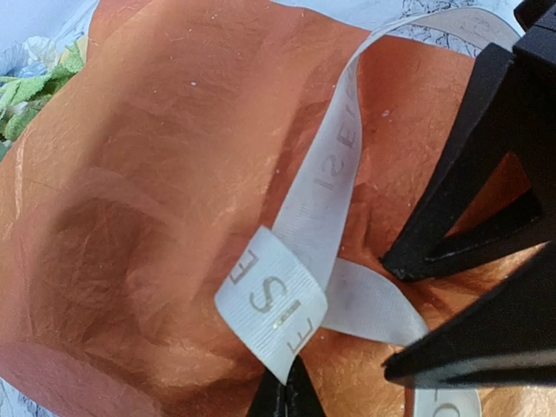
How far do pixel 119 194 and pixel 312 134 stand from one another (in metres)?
0.073

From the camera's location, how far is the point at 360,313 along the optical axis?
0.083 m

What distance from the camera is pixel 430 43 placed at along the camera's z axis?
13.3cm

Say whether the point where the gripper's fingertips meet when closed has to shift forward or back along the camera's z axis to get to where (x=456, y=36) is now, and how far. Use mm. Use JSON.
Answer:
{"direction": "forward", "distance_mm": 40}

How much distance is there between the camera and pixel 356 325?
8.1cm

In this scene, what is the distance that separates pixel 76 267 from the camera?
0.082 m

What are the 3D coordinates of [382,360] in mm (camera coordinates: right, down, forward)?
(32, 48, 84)

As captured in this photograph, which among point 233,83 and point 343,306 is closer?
point 343,306

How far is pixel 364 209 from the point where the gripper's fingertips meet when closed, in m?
0.061

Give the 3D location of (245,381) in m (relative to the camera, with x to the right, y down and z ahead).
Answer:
(-0.012, 0.054, 0.084)

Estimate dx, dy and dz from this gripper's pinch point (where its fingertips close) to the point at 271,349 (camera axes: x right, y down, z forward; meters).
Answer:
(-0.004, -0.021, -0.029)

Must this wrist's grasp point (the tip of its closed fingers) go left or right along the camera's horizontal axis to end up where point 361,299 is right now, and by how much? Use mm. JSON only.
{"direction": "right", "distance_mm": 23}

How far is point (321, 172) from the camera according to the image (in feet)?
0.300

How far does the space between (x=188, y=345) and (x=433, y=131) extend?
109 millimetres

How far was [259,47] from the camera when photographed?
0.364 ft

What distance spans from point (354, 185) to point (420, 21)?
0.129 meters

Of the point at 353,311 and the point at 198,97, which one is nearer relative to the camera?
the point at 353,311

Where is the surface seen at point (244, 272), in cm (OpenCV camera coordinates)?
(-1.0, 1.4, 7.1)

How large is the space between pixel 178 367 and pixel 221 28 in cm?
13.6

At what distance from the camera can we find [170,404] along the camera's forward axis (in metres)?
0.077

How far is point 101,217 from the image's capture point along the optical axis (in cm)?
9.0

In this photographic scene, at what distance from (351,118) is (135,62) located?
0.301ft

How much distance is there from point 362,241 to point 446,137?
4.7 centimetres

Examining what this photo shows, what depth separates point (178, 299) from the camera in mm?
88
